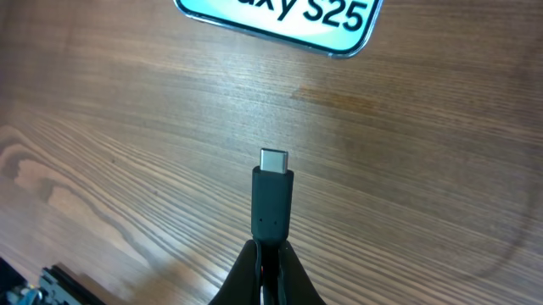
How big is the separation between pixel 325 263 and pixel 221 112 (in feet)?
0.707

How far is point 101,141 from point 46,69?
23.6cm

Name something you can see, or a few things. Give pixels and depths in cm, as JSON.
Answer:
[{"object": "charger", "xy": [273, 199], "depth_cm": 9.0}]

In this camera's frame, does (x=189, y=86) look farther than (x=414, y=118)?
Yes

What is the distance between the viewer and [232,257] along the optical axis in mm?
322

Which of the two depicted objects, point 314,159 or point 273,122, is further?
point 273,122

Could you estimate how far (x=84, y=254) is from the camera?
0.428 metres

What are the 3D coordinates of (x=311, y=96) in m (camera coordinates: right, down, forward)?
(0.048, -0.062, 0.305)

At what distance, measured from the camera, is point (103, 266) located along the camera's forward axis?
0.408 m

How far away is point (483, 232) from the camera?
0.230 meters

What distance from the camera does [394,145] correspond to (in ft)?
0.870

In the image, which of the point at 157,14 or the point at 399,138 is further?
the point at 157,14

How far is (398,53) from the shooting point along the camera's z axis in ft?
0.897

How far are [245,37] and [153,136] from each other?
0.624ft

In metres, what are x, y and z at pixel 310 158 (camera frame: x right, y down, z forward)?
(0.045, 0.008, 0.298)

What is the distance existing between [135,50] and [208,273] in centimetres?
35.2

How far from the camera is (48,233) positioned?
47.0 centimetres

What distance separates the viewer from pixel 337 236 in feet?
0.910
